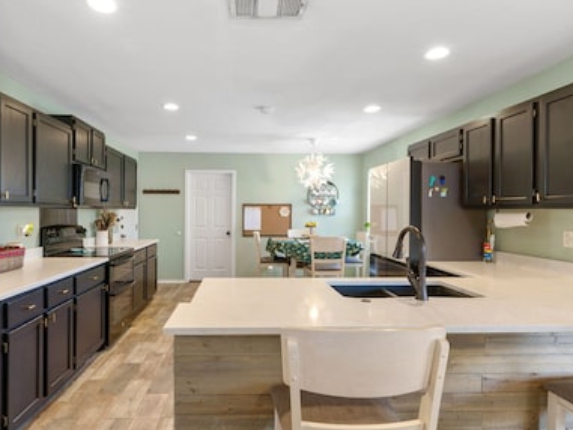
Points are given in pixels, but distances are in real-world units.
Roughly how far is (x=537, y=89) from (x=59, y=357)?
13.3 feet

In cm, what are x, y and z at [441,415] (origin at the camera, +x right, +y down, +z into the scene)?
(67, 88, 177)

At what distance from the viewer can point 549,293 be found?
7.28 feet

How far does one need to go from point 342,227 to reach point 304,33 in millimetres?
5187

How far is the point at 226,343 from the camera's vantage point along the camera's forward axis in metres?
1.63

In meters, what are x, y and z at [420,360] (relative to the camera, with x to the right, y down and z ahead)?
(0.39, 0.43, 1.19)

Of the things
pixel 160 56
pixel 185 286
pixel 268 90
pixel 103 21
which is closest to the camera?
pixel 103 21

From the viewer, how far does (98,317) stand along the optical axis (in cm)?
333

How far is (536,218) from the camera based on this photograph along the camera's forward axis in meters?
3.20

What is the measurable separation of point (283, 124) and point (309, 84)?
4.64ft

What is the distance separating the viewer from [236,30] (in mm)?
2204

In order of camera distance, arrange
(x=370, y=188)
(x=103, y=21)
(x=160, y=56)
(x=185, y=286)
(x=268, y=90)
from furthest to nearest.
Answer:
(x=185, y=286) → (x=370, y=188) → (x=268, y=90) → (x=160, y=56) → (x=103, y=21)

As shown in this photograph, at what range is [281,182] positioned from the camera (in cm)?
704

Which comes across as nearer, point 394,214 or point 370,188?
point 394,214

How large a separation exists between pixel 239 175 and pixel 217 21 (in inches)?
195

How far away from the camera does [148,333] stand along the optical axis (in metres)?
4.11

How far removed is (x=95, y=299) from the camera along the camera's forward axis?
10.6ft

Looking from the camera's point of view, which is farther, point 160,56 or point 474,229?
point 474,229

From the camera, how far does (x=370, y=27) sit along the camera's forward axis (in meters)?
2.25

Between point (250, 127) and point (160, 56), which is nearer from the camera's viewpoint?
point (160, 56)

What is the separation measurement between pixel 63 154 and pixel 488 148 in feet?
11.6

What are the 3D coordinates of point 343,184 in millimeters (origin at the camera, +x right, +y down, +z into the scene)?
(1019, -578, 7214)

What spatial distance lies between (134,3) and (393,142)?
4.55 metres
